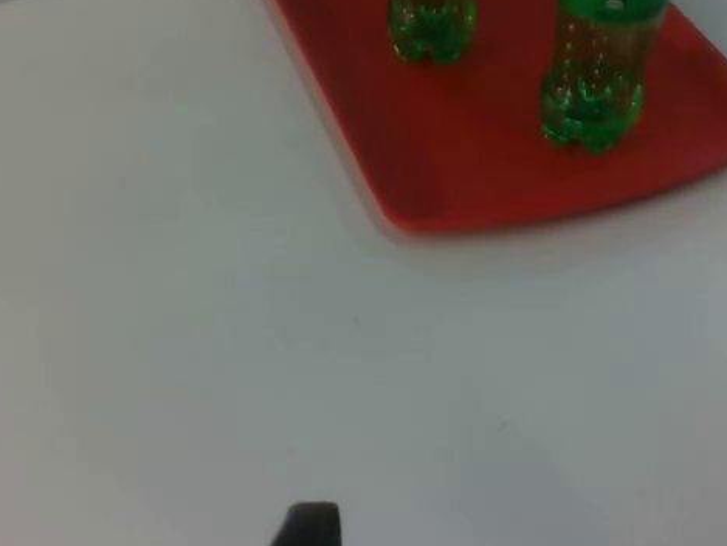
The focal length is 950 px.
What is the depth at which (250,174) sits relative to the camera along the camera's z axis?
0.581m

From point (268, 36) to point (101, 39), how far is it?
11.6cm

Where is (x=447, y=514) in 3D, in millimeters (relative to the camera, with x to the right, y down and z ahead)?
(38, 109, 428)

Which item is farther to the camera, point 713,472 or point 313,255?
point 313,255

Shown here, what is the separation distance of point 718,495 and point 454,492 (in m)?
0.120

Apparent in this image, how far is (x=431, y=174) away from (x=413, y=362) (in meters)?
0.139

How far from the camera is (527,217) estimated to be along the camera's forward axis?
0.538 meters

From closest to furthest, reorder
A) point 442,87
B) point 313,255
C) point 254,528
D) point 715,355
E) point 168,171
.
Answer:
point 254,528, point 715,355, point 313,255, point 168,171, point 442,87

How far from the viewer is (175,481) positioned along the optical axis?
1.445 ft

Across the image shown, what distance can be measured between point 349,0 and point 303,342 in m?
0.310

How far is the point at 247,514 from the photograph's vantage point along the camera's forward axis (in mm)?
429

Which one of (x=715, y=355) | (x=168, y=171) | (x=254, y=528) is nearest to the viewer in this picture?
(x=254, y=528)

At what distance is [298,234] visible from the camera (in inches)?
21.47

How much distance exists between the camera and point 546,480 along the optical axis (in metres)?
0.439

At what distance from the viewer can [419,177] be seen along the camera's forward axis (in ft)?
1.878

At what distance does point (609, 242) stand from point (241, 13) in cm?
32.3

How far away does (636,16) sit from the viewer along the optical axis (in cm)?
51.3

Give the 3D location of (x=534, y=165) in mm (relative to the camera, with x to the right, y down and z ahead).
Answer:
(103, -65, 579)

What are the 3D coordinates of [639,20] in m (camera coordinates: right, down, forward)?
(0.147, -0.134, 0.516)

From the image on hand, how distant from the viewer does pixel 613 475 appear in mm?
441

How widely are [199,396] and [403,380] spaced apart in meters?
0.102

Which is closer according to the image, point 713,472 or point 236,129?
point 713,472

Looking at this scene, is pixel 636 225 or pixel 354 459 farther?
pixel 636 225
